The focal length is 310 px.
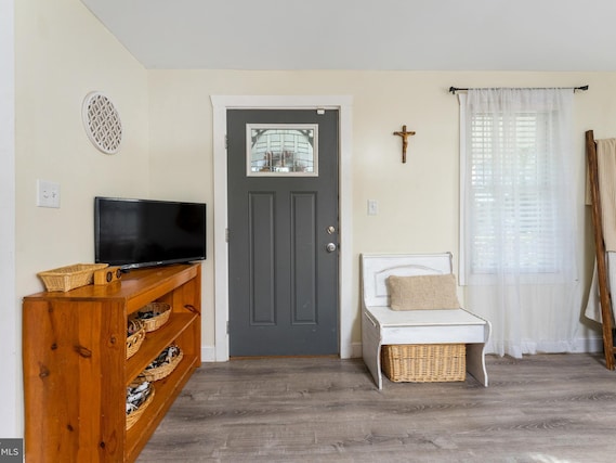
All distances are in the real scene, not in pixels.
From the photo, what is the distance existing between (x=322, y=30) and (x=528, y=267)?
7.51 ft

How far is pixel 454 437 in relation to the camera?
1.58 metres

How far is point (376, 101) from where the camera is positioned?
7.89 feet

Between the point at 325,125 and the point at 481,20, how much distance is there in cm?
111

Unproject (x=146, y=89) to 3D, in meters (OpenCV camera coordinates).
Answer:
(-1.23, -1.08, 2.27)

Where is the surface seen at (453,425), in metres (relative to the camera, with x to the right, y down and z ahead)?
(0.77, 1.03, 1.66)

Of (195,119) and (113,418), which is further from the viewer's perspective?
(195,119)

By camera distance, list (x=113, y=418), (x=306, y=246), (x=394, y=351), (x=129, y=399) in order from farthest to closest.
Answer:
(x=306, y=246) > (x=394, y=351) > (x=129, y=399) > (x=113, y=418)

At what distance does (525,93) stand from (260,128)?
205cm

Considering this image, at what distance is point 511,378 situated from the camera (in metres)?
2.13

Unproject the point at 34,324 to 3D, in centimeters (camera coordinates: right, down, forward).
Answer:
(-111, 38, 119)

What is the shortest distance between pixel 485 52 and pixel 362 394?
8.02 feet

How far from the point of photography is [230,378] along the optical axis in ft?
6.87

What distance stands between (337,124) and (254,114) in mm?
642

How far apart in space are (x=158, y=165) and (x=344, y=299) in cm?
177

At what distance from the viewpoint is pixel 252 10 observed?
169 centimetres

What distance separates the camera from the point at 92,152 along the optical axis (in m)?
1.66

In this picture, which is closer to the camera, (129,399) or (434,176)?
(129,399)

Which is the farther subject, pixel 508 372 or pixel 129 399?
pixel 508 372

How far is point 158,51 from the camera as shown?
2.06 metres

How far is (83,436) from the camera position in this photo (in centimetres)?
120

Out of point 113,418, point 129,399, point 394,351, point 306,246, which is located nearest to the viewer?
point 113,418

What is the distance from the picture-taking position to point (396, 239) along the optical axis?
2.45m
